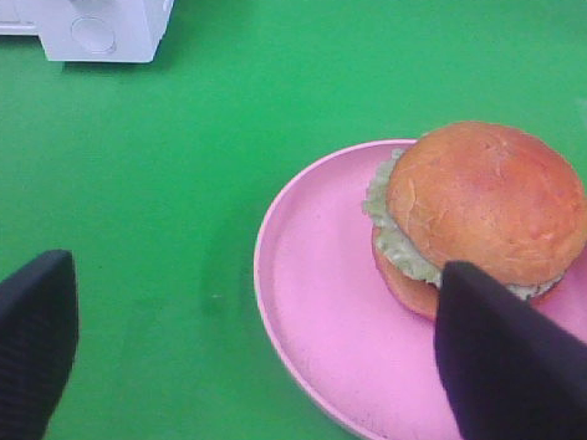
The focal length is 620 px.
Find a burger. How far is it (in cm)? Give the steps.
Position in the image: (481, 211)
Opposite edges: (373, 235), (585, 192)
Apparent size = √((585 − 373)² + (235 − 192)²) = 216 px
Actual size ≈ 11.6 cm
Depth = focal length × actual size / apparent size = 620 × 11.6 / 216 = 33.3 cm
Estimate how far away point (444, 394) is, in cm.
34.8
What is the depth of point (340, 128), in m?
0.494
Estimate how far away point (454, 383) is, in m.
0.113
